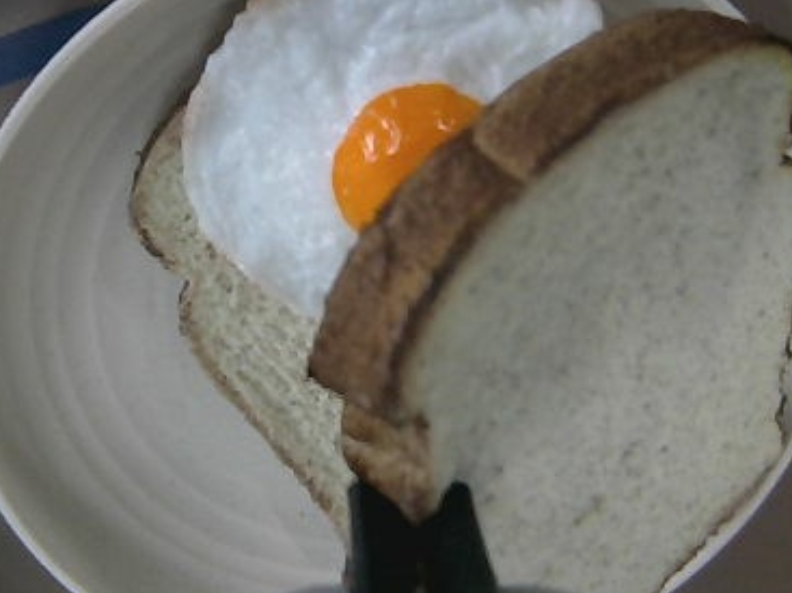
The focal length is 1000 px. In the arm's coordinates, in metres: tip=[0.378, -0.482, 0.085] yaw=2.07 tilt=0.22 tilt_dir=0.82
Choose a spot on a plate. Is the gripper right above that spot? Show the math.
Plate: at (117, 462)
Spot straight below the gripper: (356, 302)
Error right in the picture ≈ -0.060 m
Error up in the picture ≈ -0.035 m
Picture right, in the arm's axes = (cos(yaw), sin(yaw)) = (cos(2.07), sin(2.07)) = (-0.479, 0.878)
Picture up, in the arm's axes = (-sin(yaw), cos(yaw)) = (-0.878, -0.479)
Move = error right · picture right + error up · picture up = -0.060 · (-0.479, 0.878) + (-0.035) · (-0.878, -0.479) = (0.059, -0.036) m
Goal = tip + move = (0.378, -0.482) + (0.059, -0.036) = (0.437, -0.518) m
Length of the move = √(0.059² + (-0.036)²) = 0.069 m
Lined up (within 0.02 m)? 0.069 ≥ 0.02, so no
